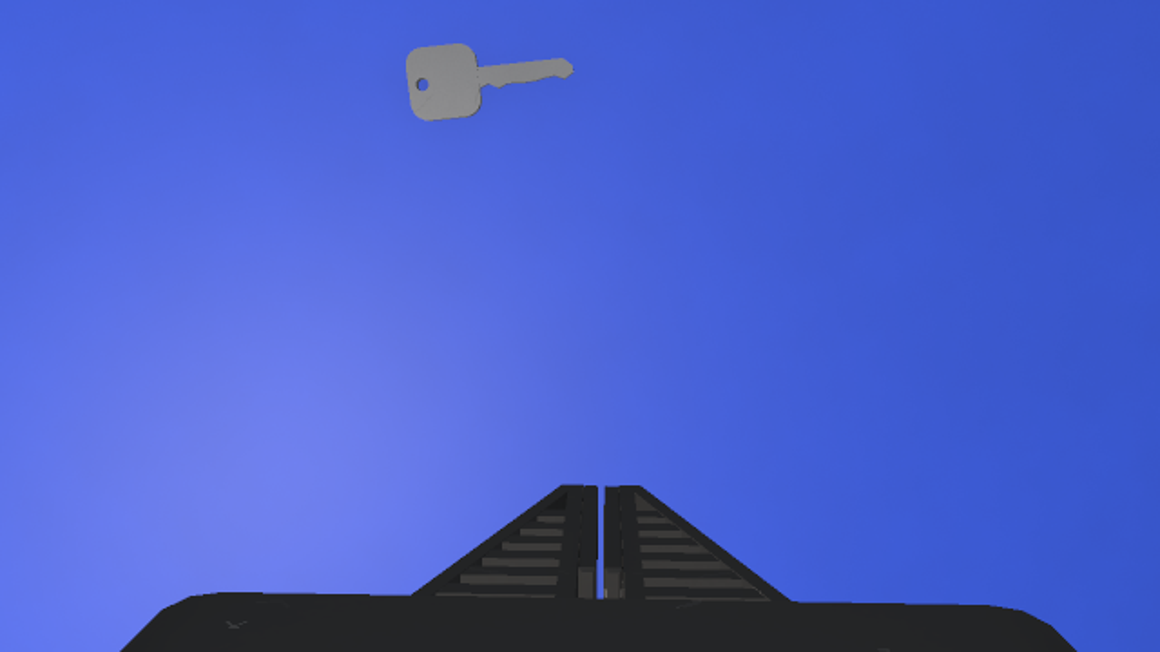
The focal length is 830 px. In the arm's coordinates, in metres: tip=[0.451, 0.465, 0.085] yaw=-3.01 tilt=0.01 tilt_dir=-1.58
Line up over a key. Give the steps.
Key: pixel (466, 78)
Where the gripper would land: (601, 349)
Gap right in the image ≈ -0.043 m
Gap up in the image ≈ 0.087 m
Image right, in the arm's axes = (cos(yaw), sin(yaw)) = (cos(-3.01), sin(-3.01)) = (-0.991, -0.131)
Image up, in the arm's axes = (-sin(yaw), cos(yaw)) = (0.131, -0.991)
Move = gap right · image right + gap up · image up = -0.043 · (-0.991, -0.131) + 0.087 · (0.131, -0.991) = (0.054, -0.081) m
Goal = tip + move = (0.451, 0.465) + (0.054, -0.081) = (0.505, 0.384) m
Distance to move = √(0.054² + (-0.081)²) = 0.097 m
Already lined up (within 0.02 m)? 0.097 ≥ 0.02, so no
